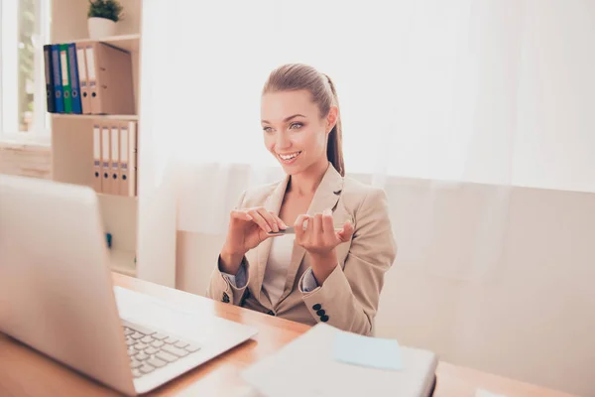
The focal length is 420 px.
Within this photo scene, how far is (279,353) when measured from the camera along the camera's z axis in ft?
1.73

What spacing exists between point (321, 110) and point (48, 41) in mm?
2625

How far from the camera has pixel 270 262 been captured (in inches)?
46.1

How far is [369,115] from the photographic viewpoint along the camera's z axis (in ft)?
5.69

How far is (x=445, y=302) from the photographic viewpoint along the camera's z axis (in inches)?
66.0

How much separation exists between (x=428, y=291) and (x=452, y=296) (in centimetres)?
9

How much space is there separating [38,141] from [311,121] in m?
2.54

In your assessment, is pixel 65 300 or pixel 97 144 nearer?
pixel 65 300

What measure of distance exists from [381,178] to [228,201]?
2.78ft

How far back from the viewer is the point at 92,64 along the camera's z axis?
6.91 feet

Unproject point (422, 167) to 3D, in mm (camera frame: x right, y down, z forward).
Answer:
(490, -122, 1624)

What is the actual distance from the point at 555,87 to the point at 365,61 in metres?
0.70

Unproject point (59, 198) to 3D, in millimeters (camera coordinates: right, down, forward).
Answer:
(-258, 1, 451)

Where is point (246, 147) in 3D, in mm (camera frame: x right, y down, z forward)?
(-252, -252, 2053)

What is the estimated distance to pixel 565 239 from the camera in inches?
57.9

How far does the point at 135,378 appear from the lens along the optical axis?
53 cm

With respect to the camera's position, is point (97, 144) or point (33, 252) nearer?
point (33, 252)

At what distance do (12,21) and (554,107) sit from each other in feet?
11.3

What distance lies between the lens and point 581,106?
1395mm

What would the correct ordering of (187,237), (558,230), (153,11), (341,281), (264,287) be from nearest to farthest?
(341,281)
(264,287)
(558,230)
(153,11)
(187,237)

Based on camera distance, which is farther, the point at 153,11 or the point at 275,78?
the point at 153,11

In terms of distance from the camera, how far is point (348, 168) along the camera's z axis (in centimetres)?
182

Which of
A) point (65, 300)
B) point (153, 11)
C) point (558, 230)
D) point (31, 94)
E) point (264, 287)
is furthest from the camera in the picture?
point (31, 94)
